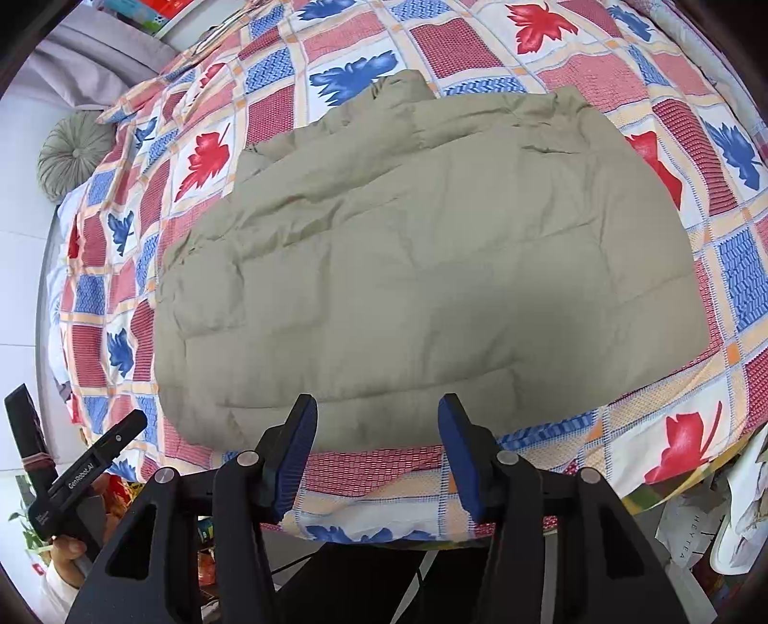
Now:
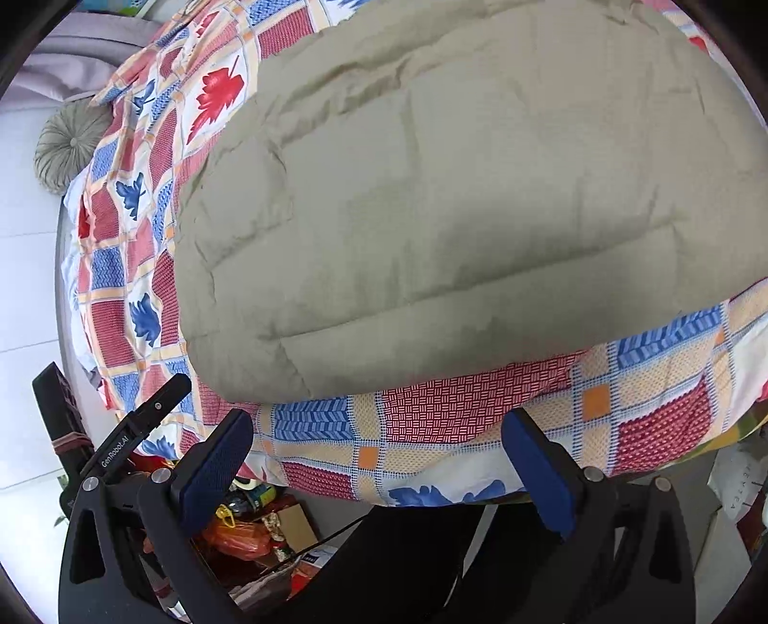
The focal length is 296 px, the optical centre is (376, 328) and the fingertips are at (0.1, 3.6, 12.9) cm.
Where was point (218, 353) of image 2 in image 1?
[186, 405]
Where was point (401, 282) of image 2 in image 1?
[306, 389]
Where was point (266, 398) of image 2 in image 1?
[219, 446]
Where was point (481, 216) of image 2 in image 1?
[357, 355]
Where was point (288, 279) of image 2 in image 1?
[238, 367]
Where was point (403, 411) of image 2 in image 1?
[317, 469]
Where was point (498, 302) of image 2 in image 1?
[364, 413]
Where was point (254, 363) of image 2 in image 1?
[212, 420]
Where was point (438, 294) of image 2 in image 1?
[328, 401]
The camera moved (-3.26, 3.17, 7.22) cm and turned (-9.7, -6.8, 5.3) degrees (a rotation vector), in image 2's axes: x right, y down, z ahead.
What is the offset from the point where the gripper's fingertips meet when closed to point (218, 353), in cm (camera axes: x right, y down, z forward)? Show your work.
In image 1: (186, 405)
Lens distortion: too large to triangulate
Depth ≈ 24.0 cm
Right of the camera ≈ -14.3 cm
Down from the camera ≈ 2.2 cm
Offset = (right, down, depth) - fingertips = (-14.3, 2.2, 24.0) - (0.1, 3.6, 12.9) = (-14.4, -1.4, 11.1) cm
If I closed now, would that point be between the fingertips? no
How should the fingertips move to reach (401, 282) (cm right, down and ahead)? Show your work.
In image 1: (306, 389)
Lens distortion: small
With the camera's turn undone = (306, 389) rotated by (9.7, 6.8, -5.3) degrees = (347, 342)
Shift in y = 342 - 282 = 60 px
Pixels from centre = 342 - 328 = 14 px
Depth = (focal length * move down - pixels from centre * move ahead) / shift = (296 * 3.17 - 14 * 7.22) / 60 = (938.32 - 101.08) / 60 = 837.24 / 60 = 14.0 cm
Right of the camera = (x - centre x) * depth / focal length = (401 - 376) * 14.0 / 296 = 1.2 cm
Down from the camera = (y - centre y) * depth / focal length = (282 - 328) * 14.0 / 296 = -2.2 cm
Offset = (right, down, depth) - fingertips = (1.2, -2.2, 14.0) - (0.1, 3.6, 12.9) = (1.1, -5.8, 1.1) cm
If I closed now, would that point be between the fingertips? no
